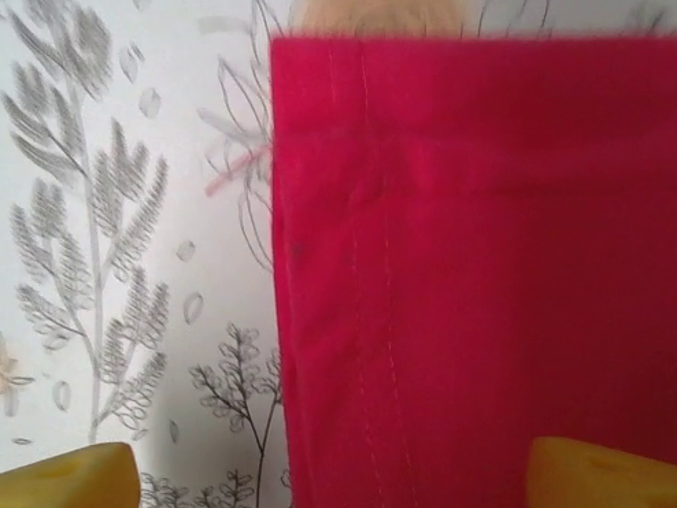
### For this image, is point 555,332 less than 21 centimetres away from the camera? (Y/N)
Y.

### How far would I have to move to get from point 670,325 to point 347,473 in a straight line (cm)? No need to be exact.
8 centimetres.

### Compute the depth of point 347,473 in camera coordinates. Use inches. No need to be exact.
4 inches.

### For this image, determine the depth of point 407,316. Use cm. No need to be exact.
11 centimetres.

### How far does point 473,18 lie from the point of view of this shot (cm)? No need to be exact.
12 centimetres.

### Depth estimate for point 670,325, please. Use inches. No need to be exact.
5 inches.

